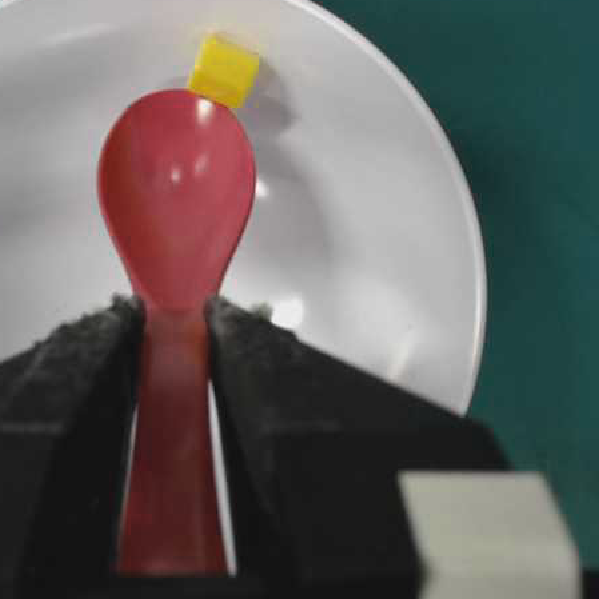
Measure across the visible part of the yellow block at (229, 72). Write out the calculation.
True span: about 1.7 cm
Edges: (195, 59), (254, 82)
Span in pixels = sqrt((254 - 195)^2 + (82 - 59)^2) = 63 px
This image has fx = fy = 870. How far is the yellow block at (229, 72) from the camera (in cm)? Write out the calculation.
Depth = focal length * true span / span in pixels = 870 * 1.7 / 63 = 23.5 cm
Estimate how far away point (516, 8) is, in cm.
26.8
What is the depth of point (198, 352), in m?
0.159
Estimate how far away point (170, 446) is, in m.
0.146
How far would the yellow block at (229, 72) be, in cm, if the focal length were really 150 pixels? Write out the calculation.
Depth = focal length * true span / span in pixels = 150 * 1.7 / 63 = 4.0 cm
